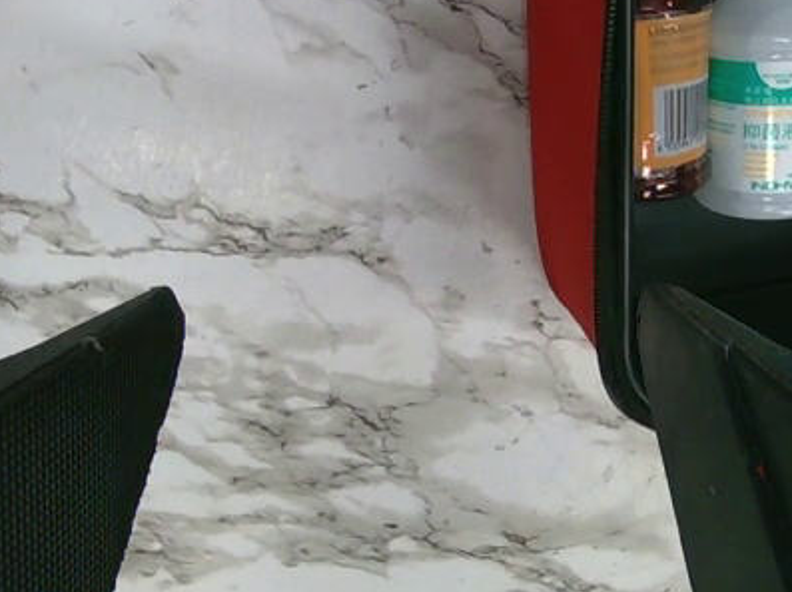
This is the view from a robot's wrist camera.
What's the depth to the brown bottle at x=673, y=0? Reply in plain English.
Close to 23.5 cm.
Q: lateral offset of the brown bottle at x=673, y=0 from the end effector's fingertips. Reply in plain English.
7.6 cm to the right.
